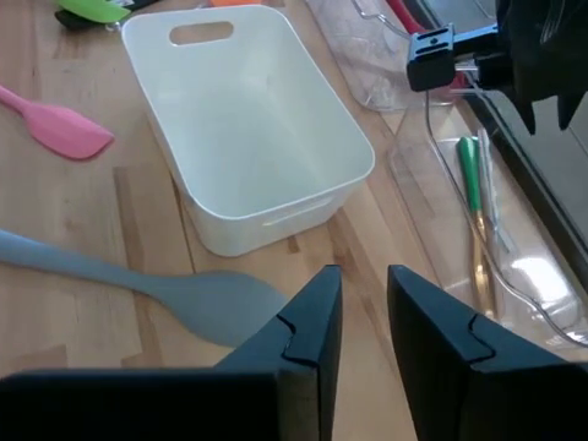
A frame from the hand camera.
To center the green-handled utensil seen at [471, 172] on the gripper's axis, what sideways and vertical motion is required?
Move 13.6 cm right and 5.0 cm down.
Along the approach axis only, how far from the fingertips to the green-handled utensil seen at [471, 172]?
Approximately 32.4 cm.
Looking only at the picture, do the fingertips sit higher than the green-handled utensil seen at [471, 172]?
No.
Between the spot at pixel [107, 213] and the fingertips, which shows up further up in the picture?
The spot at pixel [107, 213] is further up in the picture.
